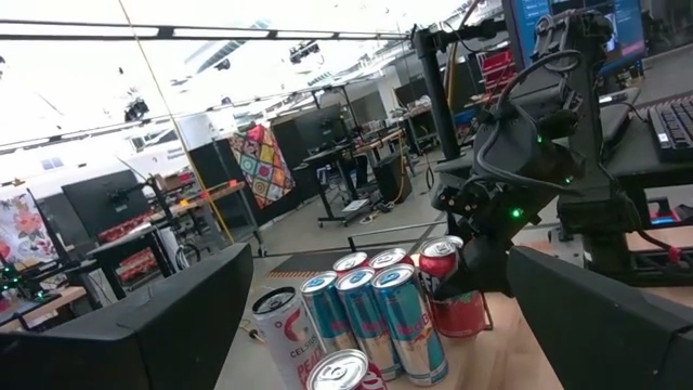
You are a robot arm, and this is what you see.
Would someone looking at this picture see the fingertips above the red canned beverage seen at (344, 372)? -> Yes.
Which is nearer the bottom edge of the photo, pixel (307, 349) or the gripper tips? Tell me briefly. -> Pixel (307, 349) is nearer the bottom of the photo than the gripper tips.
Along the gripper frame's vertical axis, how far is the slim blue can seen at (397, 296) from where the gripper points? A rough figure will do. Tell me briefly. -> Move the gripper 18cm down.
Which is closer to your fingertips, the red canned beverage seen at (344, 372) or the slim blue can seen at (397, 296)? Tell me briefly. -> It's the red canned beverage that's closer.
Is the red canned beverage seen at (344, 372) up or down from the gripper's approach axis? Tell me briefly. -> Shift down.
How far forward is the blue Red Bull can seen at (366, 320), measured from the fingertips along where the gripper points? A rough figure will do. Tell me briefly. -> That'd be 25cm.
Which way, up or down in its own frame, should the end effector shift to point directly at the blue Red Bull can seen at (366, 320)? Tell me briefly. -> Shift down.
